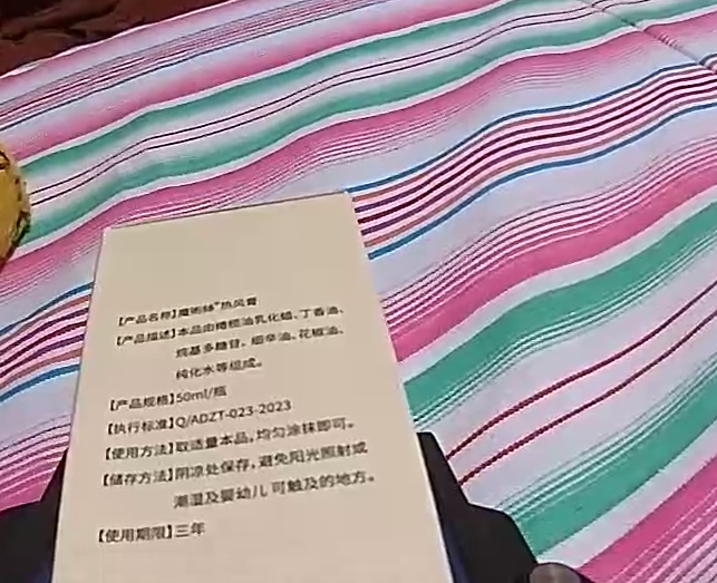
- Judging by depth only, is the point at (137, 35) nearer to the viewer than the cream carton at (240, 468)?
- No
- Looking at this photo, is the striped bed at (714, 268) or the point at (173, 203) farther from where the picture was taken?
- The point at (173, 203)
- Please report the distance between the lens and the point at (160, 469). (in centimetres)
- 8.7 cm
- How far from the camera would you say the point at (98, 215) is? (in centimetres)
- 22.6 cm
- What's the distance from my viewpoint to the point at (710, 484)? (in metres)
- 0.134 m
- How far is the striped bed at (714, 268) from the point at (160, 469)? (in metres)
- 0.166 m
